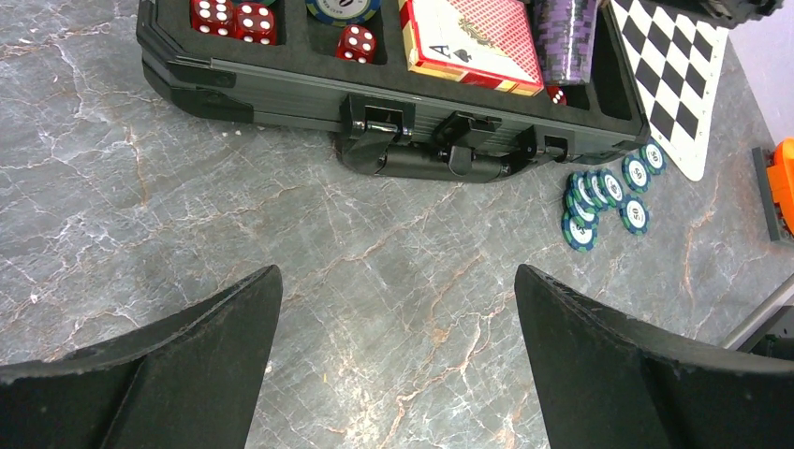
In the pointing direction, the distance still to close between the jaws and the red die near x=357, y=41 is 127 mm.
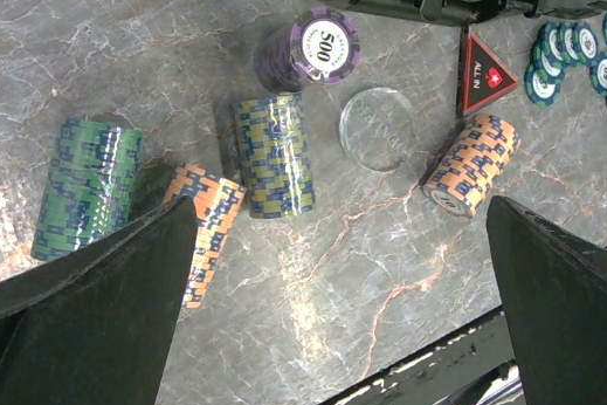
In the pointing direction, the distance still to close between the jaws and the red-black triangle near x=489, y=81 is 200 mm.
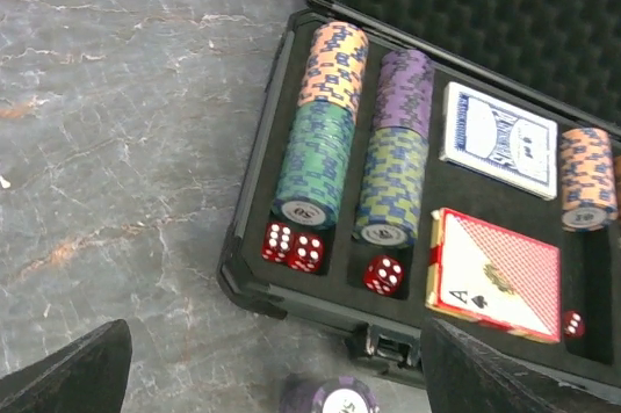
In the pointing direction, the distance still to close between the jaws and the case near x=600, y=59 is 297 mm.
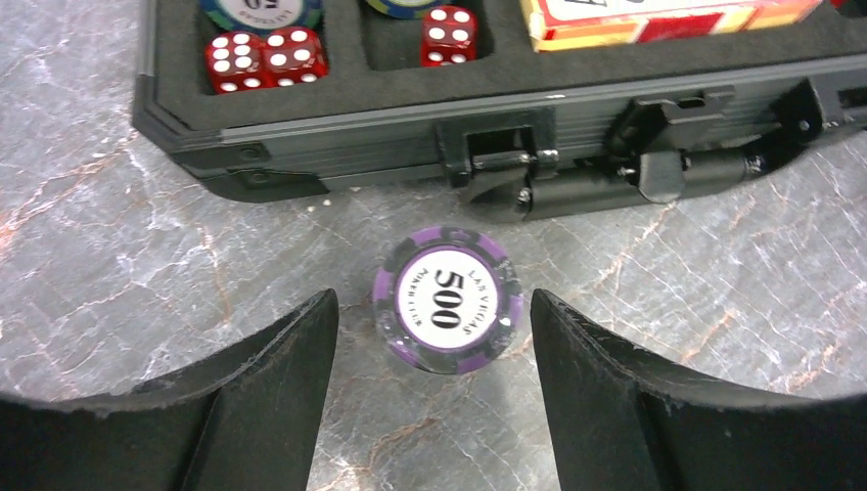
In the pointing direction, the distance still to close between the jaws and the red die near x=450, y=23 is 67 mm.
